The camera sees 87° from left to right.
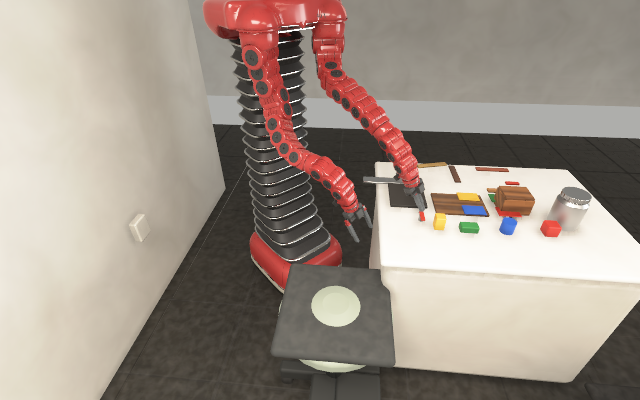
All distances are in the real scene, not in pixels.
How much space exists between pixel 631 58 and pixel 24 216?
239.42 inches

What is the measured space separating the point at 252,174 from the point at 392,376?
49.16 inches

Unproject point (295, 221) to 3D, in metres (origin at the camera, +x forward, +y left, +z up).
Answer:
(1.966, 0.142, -0.124)

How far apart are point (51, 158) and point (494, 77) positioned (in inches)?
193.19

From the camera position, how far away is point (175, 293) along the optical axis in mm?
2068

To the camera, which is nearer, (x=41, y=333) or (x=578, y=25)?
(x=41, y=333)

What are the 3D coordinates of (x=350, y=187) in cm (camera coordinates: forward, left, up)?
(130.4, -11.7, 4.8)

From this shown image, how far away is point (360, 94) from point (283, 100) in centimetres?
30.7

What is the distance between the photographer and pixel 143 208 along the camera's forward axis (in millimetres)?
1827

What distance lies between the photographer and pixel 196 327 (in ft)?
6.151

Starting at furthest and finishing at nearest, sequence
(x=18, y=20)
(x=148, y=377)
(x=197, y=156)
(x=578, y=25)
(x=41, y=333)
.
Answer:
(x=578, y=25), (x=197, y=156), (x=148, y=377), (x=41, y=333), (x=18, y=20)

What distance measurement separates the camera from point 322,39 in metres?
1.440

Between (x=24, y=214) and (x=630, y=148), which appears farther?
(x=630, y=148)

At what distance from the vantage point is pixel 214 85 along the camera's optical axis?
4.998 meters

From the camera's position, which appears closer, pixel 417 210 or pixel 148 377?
pixel 417 210

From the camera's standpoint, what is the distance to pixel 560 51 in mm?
4287

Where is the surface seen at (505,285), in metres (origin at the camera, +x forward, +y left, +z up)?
(1.255, -0.685, -0.316)

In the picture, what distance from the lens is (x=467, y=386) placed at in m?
1.605

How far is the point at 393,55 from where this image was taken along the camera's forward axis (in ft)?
14.807

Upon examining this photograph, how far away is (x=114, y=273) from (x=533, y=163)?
11.790 ft

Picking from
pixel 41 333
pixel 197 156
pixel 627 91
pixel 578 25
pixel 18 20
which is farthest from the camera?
pixel 627 91

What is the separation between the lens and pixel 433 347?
1.522 m

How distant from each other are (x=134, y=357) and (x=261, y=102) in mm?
1440
